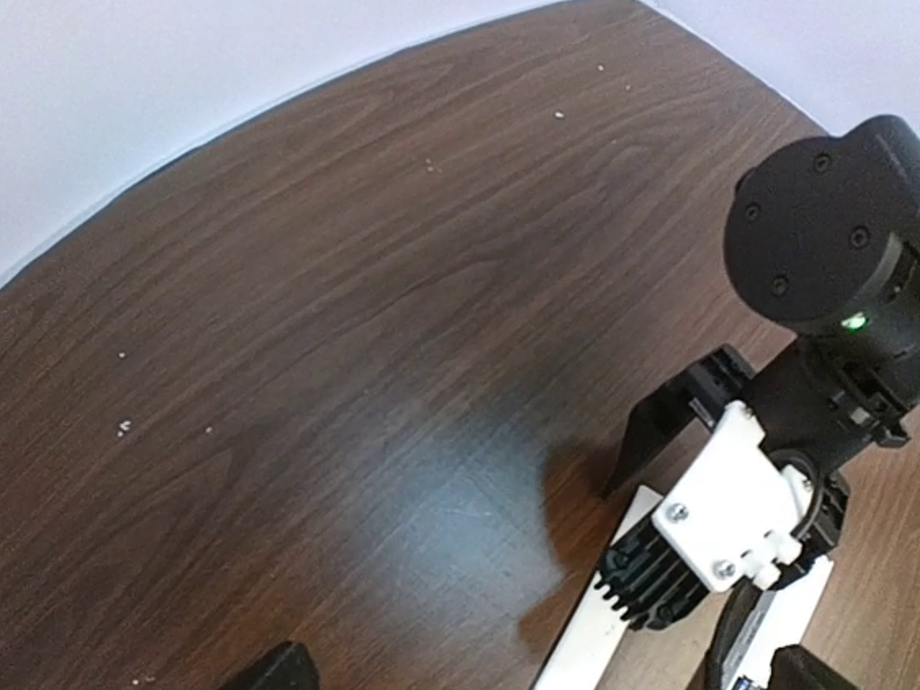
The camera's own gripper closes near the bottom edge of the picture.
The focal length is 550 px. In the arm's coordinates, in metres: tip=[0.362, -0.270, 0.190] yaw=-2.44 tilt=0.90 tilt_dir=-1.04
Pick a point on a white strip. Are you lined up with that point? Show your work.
White strip: at (580, 658)
Where the gripper would land, going straight down: (463, 662)
Gap right in the image ≈ 0.061 m
Gap up in the image ≈ 0.002 m
Image right, in the arm's axes = (cos(yaw), sin(yaw)) = (cos(-2.44), sin(-2.44)) = (-0.764, -0.645)
Image up, in the arm's axes = (-sin(yaw), cos(yaw)) = (0.645, -0.764)
Move = gap right × image right + gap up × image up = 0.061 × (-0.764, -0.645) + 0.002 × (0.645, -0.764) = (-0.045, -0.041) m
Goal = tip + move = (0.362, -0.270) + (-0.045, -0.041) = (0.317, -0.311) m
Distance to move = √((-0.045)² + (-0.041)²) = 0.061 m
Lined up (within 0.02 m)? 0.061 ≥ 0.02, so no
